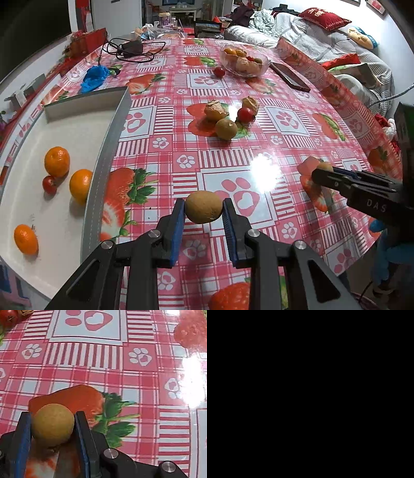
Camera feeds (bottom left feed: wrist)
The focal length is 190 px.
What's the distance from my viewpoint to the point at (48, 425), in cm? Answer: 10.2 centimeters.
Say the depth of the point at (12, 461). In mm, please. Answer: 70 millimeters.
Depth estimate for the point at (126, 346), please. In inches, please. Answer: 6.4 inches.
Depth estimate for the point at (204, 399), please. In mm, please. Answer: 140 millimeters.
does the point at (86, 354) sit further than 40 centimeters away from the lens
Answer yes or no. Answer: No.
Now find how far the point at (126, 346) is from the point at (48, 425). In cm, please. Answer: 9.7 centimeters.
